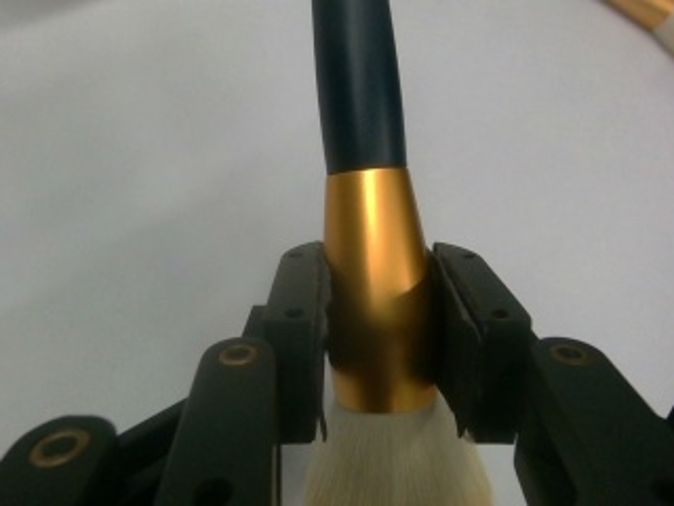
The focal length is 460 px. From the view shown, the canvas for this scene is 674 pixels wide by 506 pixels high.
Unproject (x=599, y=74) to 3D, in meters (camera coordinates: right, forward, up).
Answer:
(0.164, 0.284, 0.111)

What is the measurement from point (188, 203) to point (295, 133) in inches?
2.23

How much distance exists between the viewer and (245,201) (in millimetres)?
178

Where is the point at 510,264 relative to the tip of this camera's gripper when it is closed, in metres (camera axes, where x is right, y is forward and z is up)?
(0.070, 0.094, 0.002)

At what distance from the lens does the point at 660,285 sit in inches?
9.16

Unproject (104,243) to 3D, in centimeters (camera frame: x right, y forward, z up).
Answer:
(-8.0, 15.6, 0.3)

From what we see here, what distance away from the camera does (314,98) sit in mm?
207

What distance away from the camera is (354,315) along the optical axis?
0.260 ft

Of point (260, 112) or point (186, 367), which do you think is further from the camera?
point (260, 112)

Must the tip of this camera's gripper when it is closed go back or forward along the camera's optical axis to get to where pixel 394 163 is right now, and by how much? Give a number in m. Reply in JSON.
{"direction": "back", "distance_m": 0.034}

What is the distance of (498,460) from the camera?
0.168m

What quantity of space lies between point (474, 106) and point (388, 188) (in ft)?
0.600

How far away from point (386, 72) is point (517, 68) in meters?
0.218

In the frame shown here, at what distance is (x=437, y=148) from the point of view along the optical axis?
0.219 m

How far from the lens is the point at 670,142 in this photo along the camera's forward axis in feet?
0.922

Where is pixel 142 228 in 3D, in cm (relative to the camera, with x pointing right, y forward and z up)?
(-6.9, 16.2, 0.9)

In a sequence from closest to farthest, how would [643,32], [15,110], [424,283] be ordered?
[424,283], [15,110], [643,32]

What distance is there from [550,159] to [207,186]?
0.582ft

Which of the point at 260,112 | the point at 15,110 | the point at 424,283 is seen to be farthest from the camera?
the point at 260,112

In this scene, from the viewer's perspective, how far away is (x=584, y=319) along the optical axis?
0.209m

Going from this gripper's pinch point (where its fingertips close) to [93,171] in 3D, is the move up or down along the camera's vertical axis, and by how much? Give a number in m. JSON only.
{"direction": "up", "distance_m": 0.037}

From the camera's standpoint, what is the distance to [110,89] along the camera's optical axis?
178mm

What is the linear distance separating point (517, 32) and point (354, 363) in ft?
0.876

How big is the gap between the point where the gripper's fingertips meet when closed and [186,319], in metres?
0.075

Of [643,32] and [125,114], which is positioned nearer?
[125,114]

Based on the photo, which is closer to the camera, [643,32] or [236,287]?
[236,287]

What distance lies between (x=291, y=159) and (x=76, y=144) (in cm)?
8.0
